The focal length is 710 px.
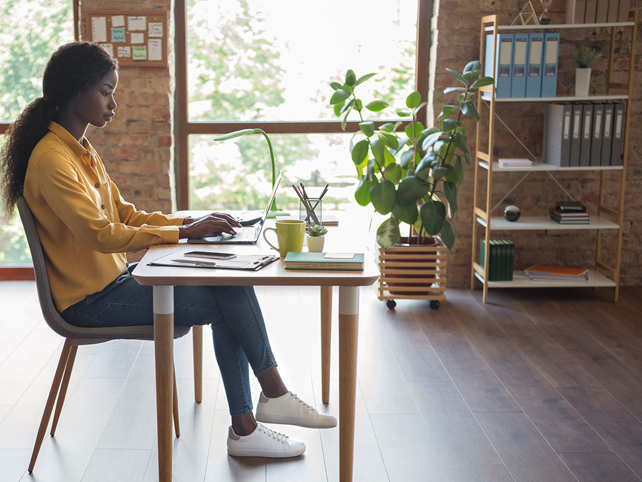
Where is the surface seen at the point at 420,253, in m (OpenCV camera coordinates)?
(0.54, 0.07, 3.86)

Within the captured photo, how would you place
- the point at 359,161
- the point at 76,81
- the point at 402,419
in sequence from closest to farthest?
the point at 76,81 → the point at 402,419 → the point at 359,161

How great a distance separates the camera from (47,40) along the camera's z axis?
419cm

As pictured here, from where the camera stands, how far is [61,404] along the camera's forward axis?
7.73 feet

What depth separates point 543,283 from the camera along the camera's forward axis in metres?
3.98

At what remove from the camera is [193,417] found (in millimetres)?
2555

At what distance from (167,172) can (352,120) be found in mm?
1143

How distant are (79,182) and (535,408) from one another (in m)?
1.80

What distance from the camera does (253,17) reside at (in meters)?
4.22

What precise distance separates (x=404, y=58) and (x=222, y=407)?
2547 millimetres

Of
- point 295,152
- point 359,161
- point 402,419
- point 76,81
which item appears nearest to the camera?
point 76,81

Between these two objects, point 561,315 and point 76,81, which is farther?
point 561,315

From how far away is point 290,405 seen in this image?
2.22 meters

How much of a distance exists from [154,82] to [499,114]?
2.02m

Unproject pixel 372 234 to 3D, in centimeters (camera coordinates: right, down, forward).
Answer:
(32, -4, 445)

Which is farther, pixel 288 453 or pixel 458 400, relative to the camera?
pixel 458 400

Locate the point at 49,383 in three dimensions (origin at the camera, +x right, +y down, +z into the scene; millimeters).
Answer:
(-1091, 571, 2820)

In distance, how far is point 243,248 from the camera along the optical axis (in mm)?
2128

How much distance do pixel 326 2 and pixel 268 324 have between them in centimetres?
198

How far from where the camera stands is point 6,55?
4.18 metres

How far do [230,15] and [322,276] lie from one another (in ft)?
9.24

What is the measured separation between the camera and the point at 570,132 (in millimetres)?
3853
